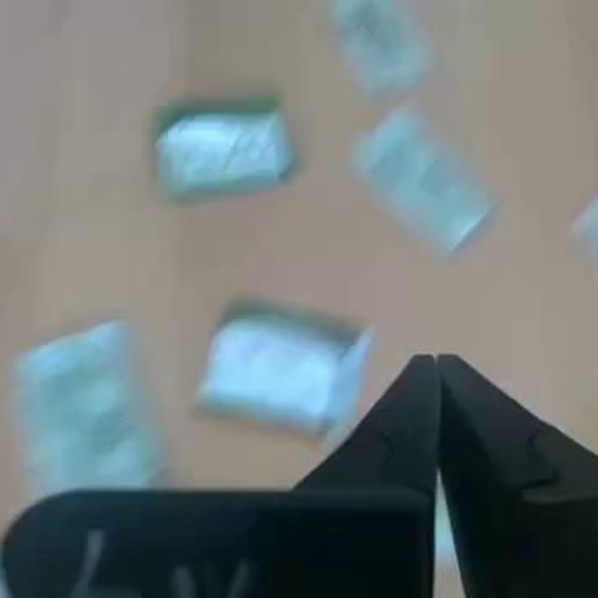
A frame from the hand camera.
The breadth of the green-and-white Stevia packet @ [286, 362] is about 53 millimetres.
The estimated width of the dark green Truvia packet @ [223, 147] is 51 millimetres.
